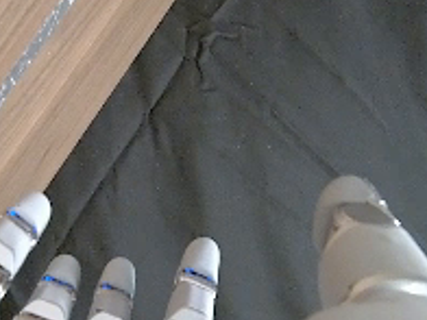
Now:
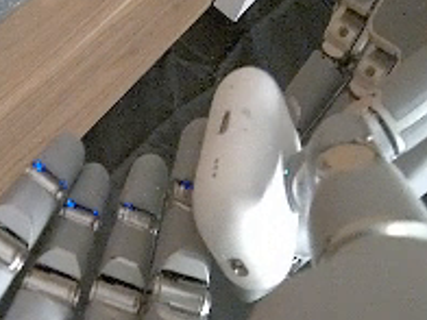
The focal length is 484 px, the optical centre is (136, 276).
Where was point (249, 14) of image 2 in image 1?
out of view
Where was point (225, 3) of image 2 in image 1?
out of view
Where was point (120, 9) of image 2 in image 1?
out of view
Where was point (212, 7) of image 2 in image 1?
out of view
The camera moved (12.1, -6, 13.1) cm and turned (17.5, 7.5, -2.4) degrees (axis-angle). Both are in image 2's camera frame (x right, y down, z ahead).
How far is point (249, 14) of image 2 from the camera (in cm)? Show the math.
Match in image 1: out of view, so can't triangulate
Estimated depth ≈ 83.6 cm
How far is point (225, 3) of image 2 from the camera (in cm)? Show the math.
Match in image 1: out of view, so can't triangulate
Estimated depth ≈ 74.3 cm
